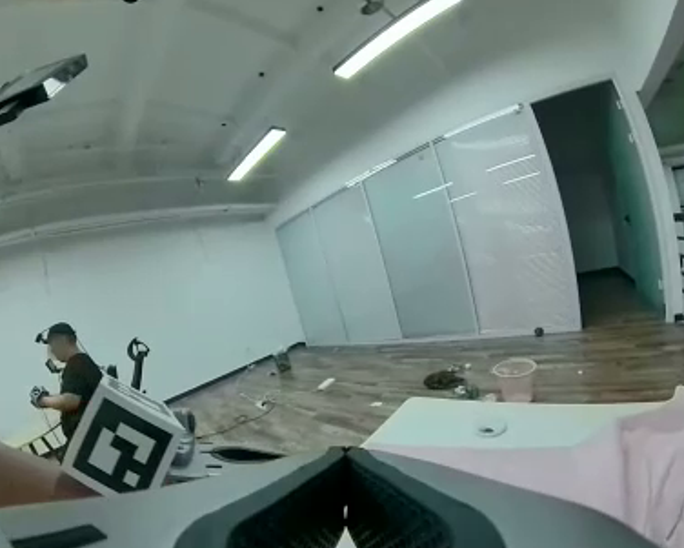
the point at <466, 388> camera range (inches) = 66.1
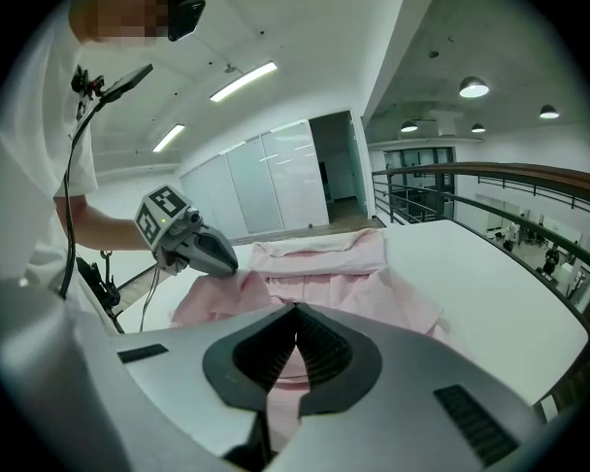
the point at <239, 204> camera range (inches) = 147.4
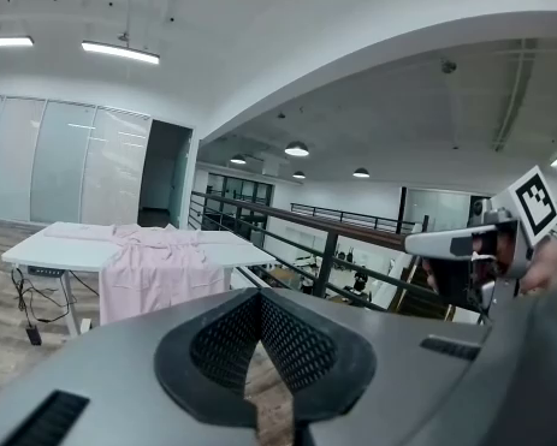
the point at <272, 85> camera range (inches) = 65.1
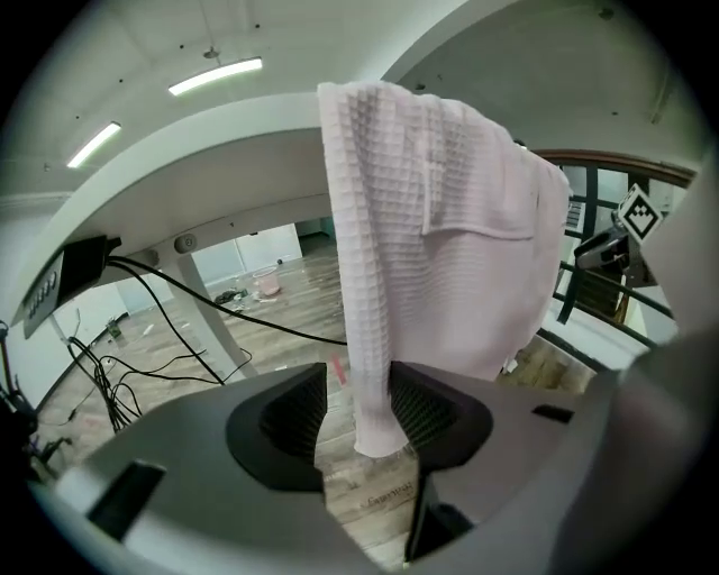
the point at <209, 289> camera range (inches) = 100.9
